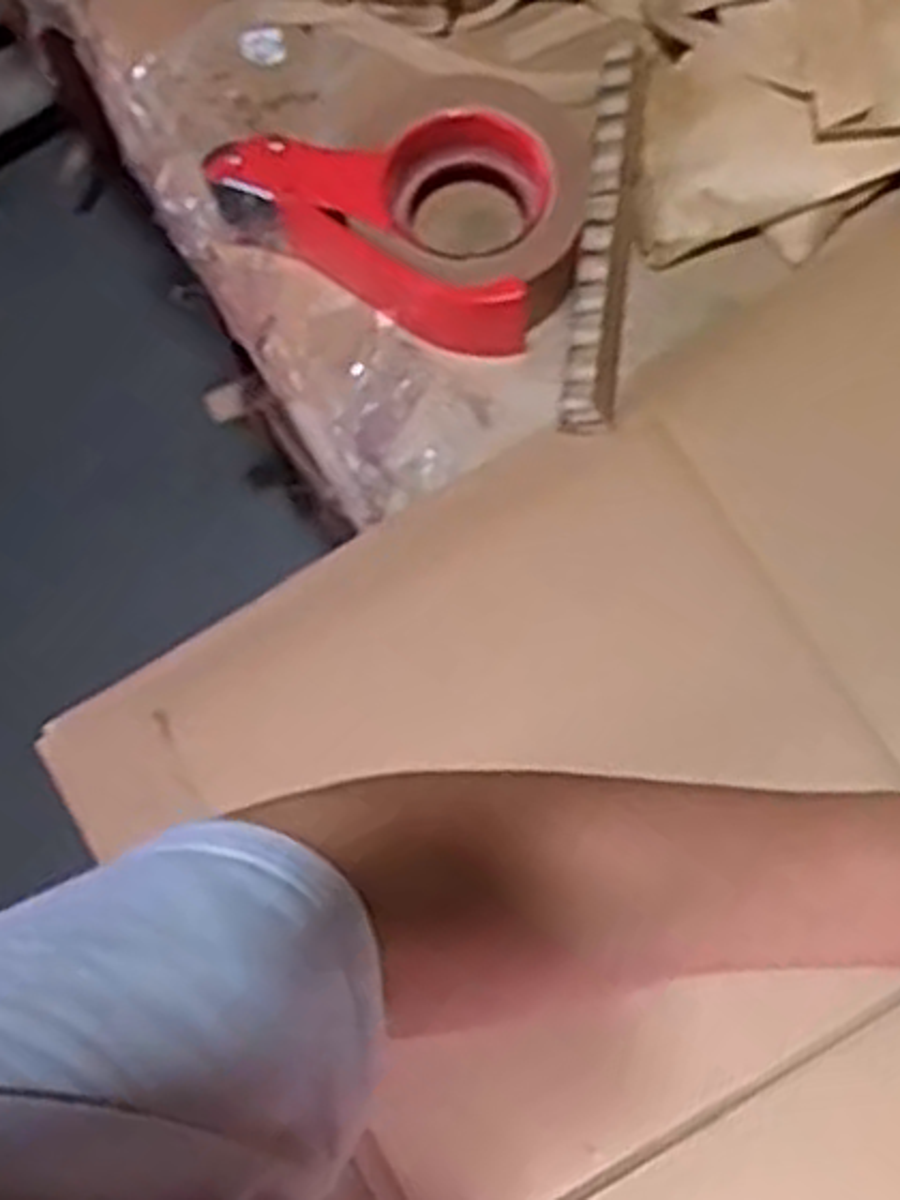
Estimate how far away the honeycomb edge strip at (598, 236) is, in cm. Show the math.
Endpoints: (626, 44), (584, 432)
Actual size ~ 18.8 cm
Size in pixels = sqrt((626 - 584)**2 + (432 - 44)**2) = 390 px
Focal length ~ 1470 px
Depth = focal length * actual size / size in pixels = 1470 * 18.8 / 390 = 70.9 cm
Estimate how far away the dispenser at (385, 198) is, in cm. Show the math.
Endpoints: (239, 238), (573, 240)
Actual size ~ 17.0 cm
Size in pixels = sqrt((573 - 239)**2 + (240 - 238)**2) = 334 px
Depth = focal length * actual size / size in pixels = 1470 * 17.0 / 334 = 74.8 cm
